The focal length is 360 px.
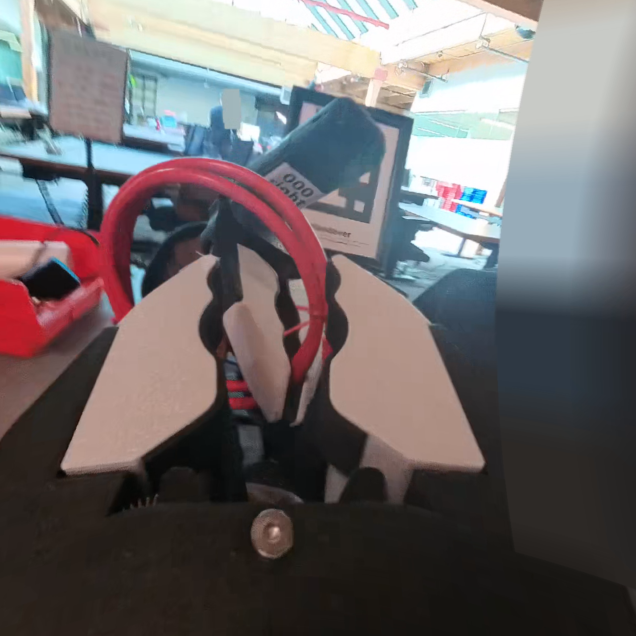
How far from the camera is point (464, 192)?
492.3cm

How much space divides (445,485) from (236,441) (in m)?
0.381

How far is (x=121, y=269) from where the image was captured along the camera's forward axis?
166 mm

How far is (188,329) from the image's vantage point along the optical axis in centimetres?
8.8

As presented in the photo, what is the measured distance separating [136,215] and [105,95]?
144.8 cm

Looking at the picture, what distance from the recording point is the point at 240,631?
1.73 inches

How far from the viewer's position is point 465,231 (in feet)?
8.622

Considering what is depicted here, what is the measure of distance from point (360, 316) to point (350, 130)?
0.146 metres

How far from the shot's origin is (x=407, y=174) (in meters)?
4.807

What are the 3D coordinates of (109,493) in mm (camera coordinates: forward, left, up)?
(57, 34, -28)

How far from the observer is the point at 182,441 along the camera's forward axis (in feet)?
0.216

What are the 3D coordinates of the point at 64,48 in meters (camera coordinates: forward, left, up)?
(1.025, 0.841, 0.900)

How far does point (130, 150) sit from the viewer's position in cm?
224.7

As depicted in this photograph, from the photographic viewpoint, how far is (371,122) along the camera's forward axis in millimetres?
195

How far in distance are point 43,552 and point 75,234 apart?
596 millimetres

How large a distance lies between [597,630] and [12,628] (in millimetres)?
70

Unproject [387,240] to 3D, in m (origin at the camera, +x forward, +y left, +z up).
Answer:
(0.706, -0.132, 0.155)
